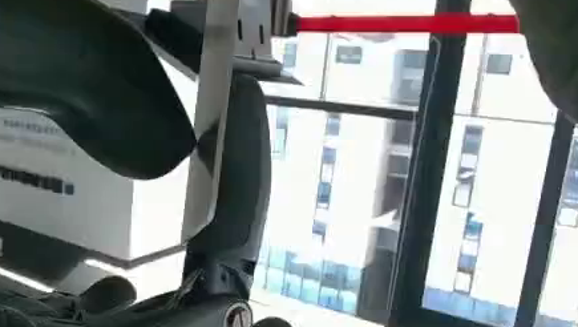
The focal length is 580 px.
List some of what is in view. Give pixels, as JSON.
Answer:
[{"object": "thin pale card", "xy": [218, 63]}]

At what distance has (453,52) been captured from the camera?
11.071 ft

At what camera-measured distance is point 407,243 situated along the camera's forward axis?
3515 millimetres

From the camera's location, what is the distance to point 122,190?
322.1cm

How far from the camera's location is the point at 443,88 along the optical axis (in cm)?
340.4

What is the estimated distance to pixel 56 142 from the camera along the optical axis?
11.015 feet

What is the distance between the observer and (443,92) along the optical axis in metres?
3.406
